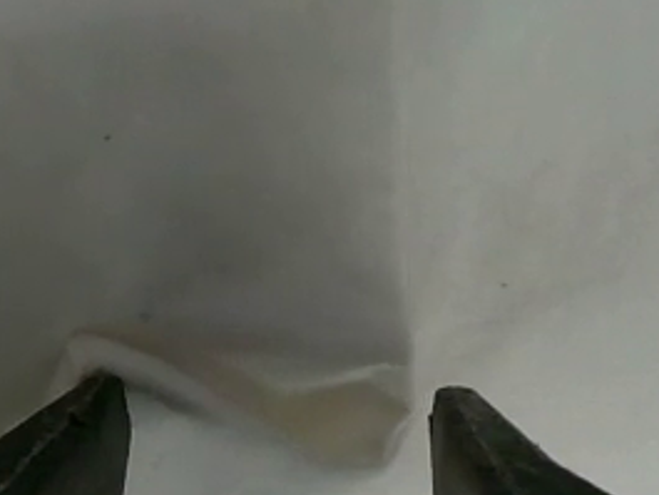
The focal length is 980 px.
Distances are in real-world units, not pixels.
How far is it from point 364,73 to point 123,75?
33 millimetres

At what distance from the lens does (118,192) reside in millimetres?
140

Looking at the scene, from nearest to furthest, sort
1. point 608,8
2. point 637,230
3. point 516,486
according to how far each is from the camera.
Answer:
point 516,486
point 608,8
point 637,230

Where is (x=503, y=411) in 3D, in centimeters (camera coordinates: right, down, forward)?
(3.2, 3.1, 18.1)

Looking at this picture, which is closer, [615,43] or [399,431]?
[615,43]

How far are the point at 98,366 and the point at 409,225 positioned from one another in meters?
0.054

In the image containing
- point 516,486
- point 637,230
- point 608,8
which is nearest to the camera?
point 516,486

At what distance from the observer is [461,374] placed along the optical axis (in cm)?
17.3

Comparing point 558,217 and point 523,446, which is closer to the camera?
point 523,446

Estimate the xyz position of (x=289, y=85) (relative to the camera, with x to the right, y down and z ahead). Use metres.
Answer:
(-0.006, -0.022, 0.136)

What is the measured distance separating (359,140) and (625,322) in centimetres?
6.4

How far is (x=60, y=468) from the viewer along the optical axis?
0.110m

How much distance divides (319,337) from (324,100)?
4.2 cm

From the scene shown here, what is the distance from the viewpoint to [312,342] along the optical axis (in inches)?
6.36

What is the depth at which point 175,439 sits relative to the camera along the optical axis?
6.58 inches

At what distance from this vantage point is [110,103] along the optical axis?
0.132 m

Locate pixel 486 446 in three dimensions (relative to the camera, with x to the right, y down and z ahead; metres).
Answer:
(0.018, 0.023, 0.113)

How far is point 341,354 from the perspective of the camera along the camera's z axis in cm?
16.5

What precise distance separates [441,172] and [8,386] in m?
0.077

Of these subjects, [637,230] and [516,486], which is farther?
[637,230]

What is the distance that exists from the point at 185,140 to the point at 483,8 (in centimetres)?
4.5

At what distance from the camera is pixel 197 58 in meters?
0.131

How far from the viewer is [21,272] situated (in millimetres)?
144
